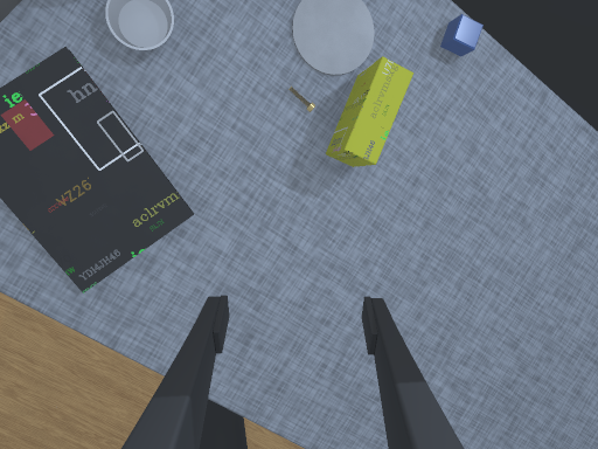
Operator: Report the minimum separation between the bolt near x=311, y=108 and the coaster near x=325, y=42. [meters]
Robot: ~0.03 m
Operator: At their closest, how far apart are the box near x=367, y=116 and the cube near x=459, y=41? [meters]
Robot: ~0.08 m
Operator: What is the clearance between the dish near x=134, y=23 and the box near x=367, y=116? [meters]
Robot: ~0.18 m
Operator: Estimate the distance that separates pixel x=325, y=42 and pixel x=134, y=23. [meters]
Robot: ~0.19 m
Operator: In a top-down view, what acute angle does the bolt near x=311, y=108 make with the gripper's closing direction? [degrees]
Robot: ~40 deg
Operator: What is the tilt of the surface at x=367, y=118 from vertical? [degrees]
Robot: ~90 deg
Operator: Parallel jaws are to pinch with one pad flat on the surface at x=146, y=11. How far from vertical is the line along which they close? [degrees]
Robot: ~0 deg
